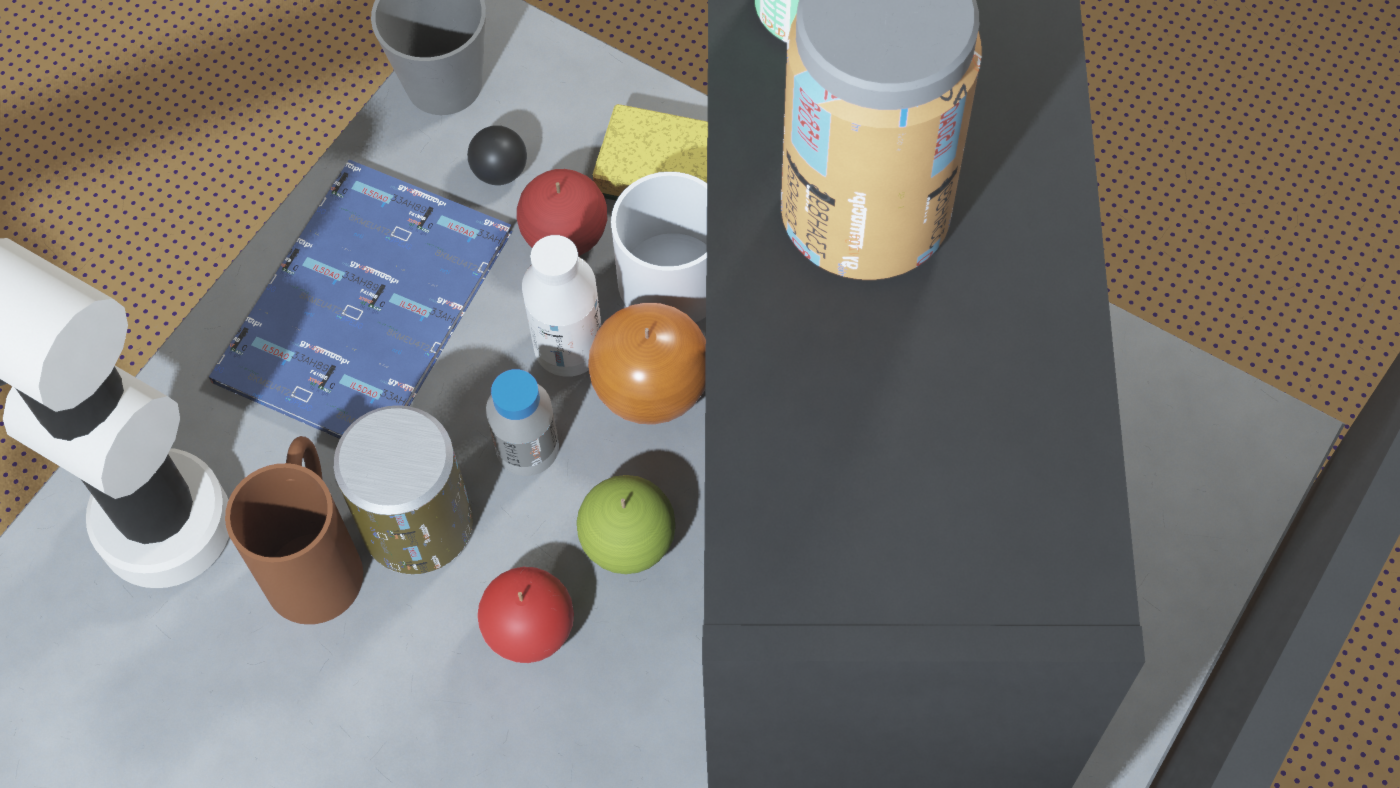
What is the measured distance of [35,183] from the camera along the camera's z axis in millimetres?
2410

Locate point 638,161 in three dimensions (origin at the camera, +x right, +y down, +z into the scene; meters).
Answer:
(-0.044, -0.166, 1.402)

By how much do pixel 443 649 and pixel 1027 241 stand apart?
60.2 cm

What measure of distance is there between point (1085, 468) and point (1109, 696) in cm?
8.9

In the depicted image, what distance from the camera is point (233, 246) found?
236.6 centimetres

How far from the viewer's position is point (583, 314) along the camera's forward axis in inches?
50.82

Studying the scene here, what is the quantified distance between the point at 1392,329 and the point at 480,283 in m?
1.32

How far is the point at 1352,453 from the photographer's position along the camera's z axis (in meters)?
1.14

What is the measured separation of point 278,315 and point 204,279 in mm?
1022

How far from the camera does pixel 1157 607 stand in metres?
1.28

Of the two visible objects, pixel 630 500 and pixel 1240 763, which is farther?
pixel 630 500

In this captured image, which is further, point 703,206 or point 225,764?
point 703,206

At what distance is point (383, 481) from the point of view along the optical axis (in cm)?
120.5

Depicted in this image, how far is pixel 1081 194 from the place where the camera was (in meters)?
0.81

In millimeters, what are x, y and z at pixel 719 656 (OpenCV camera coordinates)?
(7, 97, 725)

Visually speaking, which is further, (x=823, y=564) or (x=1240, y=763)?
(x=1240, y=763)

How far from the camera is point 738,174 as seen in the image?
81.9 centimetres
